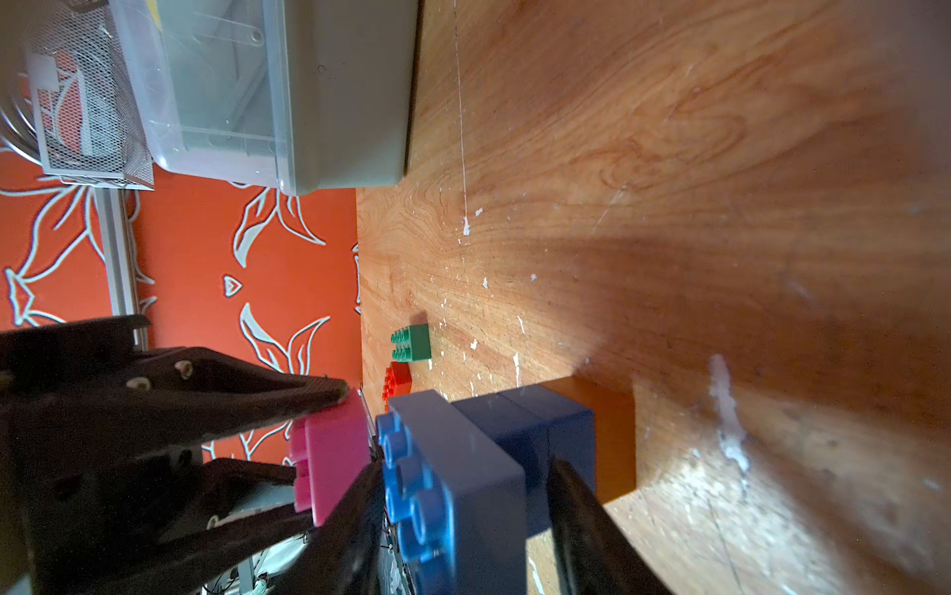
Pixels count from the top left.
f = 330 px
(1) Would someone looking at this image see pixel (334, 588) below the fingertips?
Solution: yep
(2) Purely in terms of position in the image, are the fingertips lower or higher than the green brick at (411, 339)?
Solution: lower
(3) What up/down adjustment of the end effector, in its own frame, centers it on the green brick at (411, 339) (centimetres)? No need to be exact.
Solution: 9 centimetres down
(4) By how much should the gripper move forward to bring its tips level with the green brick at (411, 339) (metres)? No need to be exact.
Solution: 0.20 metres
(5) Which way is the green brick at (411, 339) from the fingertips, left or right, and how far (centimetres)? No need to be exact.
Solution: 5 centimetres to the left
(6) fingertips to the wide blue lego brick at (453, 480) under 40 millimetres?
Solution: yep
